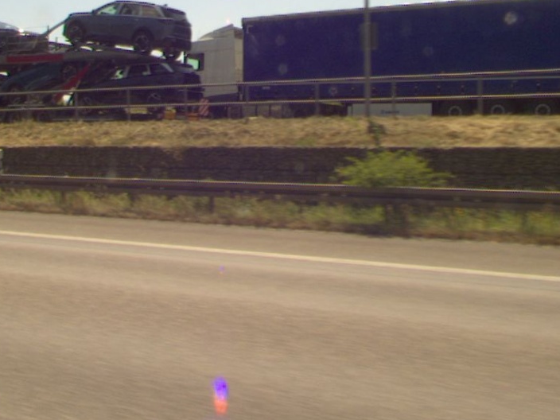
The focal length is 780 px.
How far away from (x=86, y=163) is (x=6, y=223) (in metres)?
6.36

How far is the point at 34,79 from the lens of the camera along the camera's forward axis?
2718 centimetres

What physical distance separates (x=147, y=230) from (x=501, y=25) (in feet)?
49.7

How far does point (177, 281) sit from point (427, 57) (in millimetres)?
18562

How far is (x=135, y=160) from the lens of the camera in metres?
19.9

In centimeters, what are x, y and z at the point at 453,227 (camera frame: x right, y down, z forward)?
(276, 25, 1289)

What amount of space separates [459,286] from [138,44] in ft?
60.8

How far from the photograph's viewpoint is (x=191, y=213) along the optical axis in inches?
599

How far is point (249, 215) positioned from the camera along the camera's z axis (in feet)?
48.7

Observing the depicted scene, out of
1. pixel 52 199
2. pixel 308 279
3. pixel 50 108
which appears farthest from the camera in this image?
pixel 50 108

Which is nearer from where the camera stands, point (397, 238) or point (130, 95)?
point (397, 238)

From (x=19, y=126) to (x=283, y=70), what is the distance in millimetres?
9514

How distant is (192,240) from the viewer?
12338 mm

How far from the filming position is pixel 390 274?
9.53 metres

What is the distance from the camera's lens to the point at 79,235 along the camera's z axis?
41.7 ft

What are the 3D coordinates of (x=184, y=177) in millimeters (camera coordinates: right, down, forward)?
(-2379, -770, 19157)

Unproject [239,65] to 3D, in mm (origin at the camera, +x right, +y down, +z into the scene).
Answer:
(-1517, -5158, 28627)

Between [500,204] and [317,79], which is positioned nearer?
[500,204]

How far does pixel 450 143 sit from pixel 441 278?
7.69 metres

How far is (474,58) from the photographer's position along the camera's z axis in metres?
24.8

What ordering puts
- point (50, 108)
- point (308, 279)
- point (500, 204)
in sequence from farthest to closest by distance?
point (50, 108) → point (500, 204) → point (308, 279)

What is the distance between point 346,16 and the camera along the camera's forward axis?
87.3ft

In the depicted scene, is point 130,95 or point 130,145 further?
point 130,95
